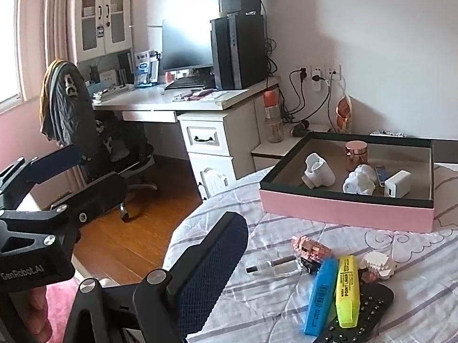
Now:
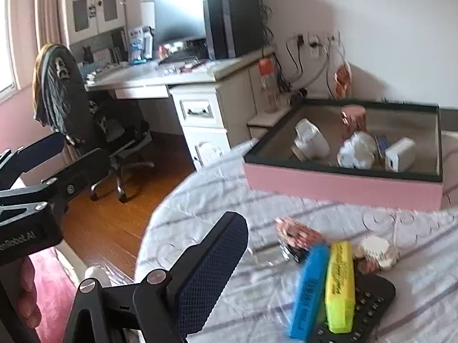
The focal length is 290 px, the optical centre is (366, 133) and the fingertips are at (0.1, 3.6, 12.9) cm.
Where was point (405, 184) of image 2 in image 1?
[401, 208]
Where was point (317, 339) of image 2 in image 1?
[328, 333]
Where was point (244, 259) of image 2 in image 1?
[263, 270]
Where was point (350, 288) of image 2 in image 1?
[356, 291]
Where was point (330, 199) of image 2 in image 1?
[336, 222]
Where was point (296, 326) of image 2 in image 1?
[310, 324]
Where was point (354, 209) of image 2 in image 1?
[357, 230]
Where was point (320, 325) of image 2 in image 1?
[330, 322]
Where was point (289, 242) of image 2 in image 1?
[303, 256]
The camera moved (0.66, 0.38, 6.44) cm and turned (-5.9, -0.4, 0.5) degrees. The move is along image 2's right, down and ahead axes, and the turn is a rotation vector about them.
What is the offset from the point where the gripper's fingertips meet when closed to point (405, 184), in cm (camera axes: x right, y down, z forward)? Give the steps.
Match in image 1: (401, 208)
Lens distortion: small
Without the rotation = (401, 208) rotated by (5.9, 0.4, -0.5) degrees = (403, 177)
Shift in y = 177 - 184 = -7 px, too small to triangulate
Estimated depth ~ 35.0 cm
Right of the camera = (x - centre x) * depth / focal length = (405 - 366) * 35.0 / 290 = 4.7 cm
Down from the camera = (y - centre y) * depth / focal length = (184 - 133) * 35.0 / 290 = 6.2 cm
From the fingertips = (right, down, depth) - fingertips = (4.7, 6.2, 35.0) - (0.1, 3.6, 12.9) = (4.6, 2.6, 22.1) cm
Is that point where the fingertips would close? no
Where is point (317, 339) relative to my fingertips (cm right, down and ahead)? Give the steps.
Match in image 1: (328, 333)
Lens distortion: noticeable, but triangulation still works here
Without the rotation = (328, 333) rotated by (5.9, 0.4, -0.5) degrees = (334, 292)
Shift in y = 292 - 339 = -47 px
Pixels from centre = 292 - 133 = 159 px
Depth = (focal length * move down - pixels from centre * move ahead) / shift = (290 * 0.38 - 159 * 6.44) / (-47) = (110.2 - 1023.96) / (-47) = -913.76 / (-47) = 19.4 cm
Right of the camera ~ -4.1 cm
Down from the camera ~ 17.1 cm
From the fingertips = (right, down, depth) - fingertips = (-4.1, 17.1, 19.4) - (0.1, 3.6, 12.9) = (-4.2, 13.5, 6.5) cm
Is that point where the fingertips would close? no
